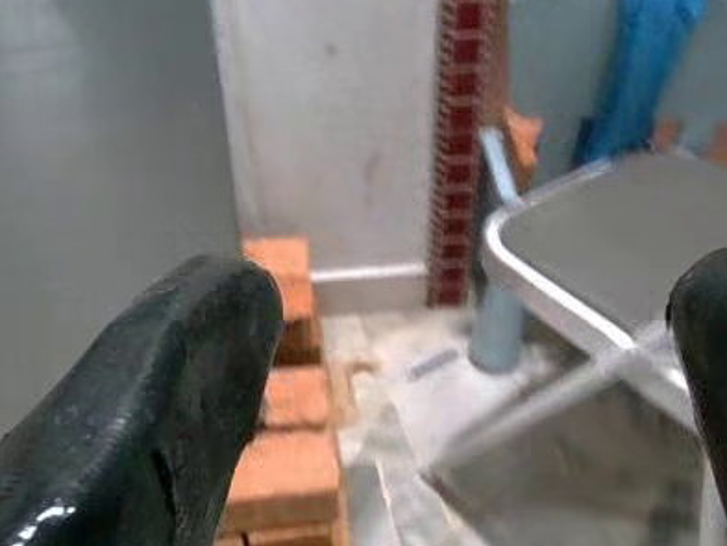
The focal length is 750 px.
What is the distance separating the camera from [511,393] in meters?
1.11

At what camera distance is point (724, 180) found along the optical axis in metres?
0.86

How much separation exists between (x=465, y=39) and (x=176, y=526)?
38.83 inches

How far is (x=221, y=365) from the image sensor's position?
0.274 ft

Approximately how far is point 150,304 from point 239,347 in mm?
14

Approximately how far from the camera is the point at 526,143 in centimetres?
102.5

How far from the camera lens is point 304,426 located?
33.16 inches

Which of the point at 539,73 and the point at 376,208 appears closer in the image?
the point at 539,73

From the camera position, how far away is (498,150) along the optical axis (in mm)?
1111

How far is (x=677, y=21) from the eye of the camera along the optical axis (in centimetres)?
78.6

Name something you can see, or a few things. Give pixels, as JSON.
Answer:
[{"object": "chair", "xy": [652, 224]}]

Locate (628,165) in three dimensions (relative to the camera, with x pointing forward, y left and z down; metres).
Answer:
(0.884, -0.321, -0.130)

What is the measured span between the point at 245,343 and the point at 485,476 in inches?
37.62

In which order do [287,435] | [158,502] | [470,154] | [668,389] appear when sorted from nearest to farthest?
[158,502] → [668,389] → [287,435] → [470,154]

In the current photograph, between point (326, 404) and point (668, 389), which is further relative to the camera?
point (326, 404)

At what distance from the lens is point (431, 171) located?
111.5 centimetres

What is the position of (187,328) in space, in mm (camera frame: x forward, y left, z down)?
(76, 18, 6)
